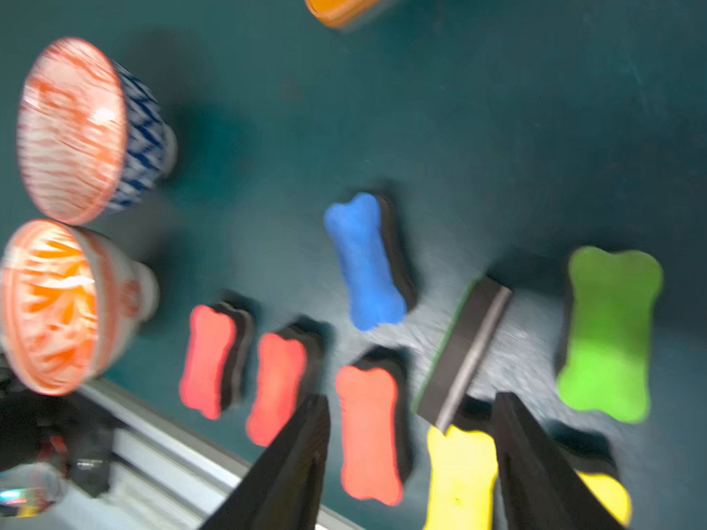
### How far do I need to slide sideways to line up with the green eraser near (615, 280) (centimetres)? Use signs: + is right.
9

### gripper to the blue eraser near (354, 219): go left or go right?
left

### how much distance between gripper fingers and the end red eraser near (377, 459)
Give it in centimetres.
12

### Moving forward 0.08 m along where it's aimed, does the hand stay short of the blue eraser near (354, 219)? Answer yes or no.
Yes

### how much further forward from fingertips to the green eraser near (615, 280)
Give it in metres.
0.06

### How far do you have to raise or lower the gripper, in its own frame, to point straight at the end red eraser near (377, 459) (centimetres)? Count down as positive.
10

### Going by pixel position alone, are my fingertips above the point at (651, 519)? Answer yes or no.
Yes

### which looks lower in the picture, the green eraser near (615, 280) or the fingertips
The fingertips

